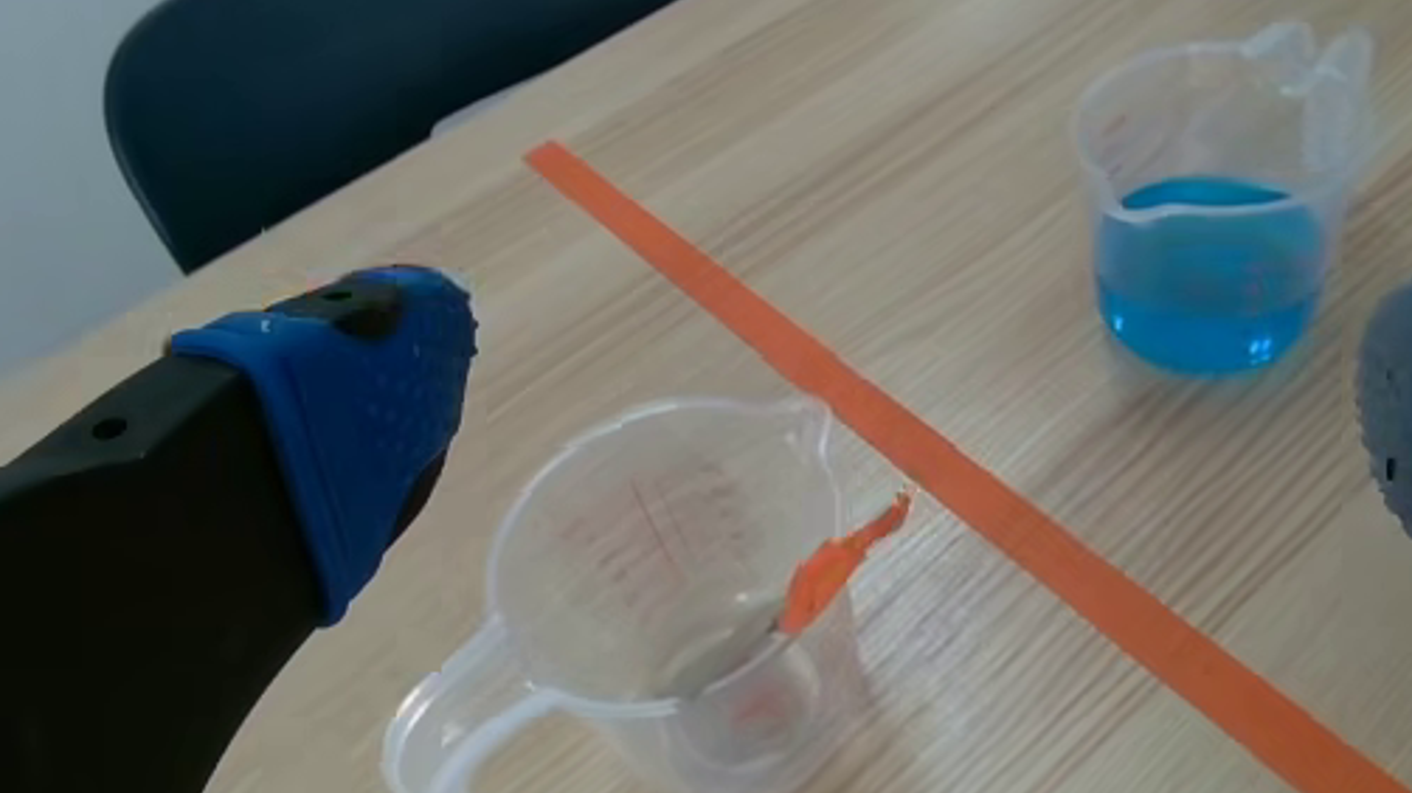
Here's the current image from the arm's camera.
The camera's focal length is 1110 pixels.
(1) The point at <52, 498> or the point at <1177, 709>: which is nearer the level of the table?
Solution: point at <1177, 709>
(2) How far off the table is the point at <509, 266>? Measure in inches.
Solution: 0.0
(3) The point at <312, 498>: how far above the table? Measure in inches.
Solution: 9.5
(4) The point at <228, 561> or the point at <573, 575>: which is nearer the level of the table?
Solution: point at <573, 575>
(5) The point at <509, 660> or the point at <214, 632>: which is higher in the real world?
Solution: point at <214, 632>
